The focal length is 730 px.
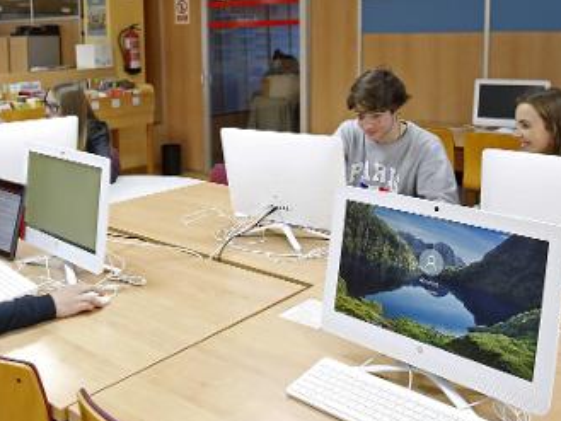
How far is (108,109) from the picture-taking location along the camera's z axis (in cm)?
664

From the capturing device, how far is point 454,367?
4.73 feet

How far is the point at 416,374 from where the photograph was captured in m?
1.61

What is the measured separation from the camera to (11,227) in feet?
7.89

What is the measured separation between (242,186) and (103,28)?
16.6 ft

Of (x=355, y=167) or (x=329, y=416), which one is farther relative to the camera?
(x=355, y=167)

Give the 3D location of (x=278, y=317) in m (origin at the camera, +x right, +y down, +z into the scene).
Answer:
(0.00, 0.28, 1.93)

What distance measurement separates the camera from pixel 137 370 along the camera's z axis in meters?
1.63

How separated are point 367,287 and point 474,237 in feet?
0.91

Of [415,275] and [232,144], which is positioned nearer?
[415,275]

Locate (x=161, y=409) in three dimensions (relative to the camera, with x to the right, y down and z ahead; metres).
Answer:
(-0.24, 0.40, 1.47)

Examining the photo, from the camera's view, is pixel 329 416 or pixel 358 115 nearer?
pixel 329 416

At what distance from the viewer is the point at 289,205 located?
8.23ft

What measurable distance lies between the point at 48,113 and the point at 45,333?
3.42 meters

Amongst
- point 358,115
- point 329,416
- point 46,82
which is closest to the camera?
point 329,416

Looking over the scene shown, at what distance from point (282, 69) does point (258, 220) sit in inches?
177

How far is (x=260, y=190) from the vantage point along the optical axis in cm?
255

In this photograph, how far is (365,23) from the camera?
19.8ft

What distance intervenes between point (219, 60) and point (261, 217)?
5021 mm

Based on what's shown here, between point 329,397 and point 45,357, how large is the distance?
682 millimetres

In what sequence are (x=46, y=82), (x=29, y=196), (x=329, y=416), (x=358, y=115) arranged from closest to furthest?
(x=329, y=416)
(x=29, y=196)
(x=358, y=115)
(x=46, y=82)

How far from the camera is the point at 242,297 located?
208 centimetres

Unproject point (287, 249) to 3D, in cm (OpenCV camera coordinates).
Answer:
(2, 14, 255)
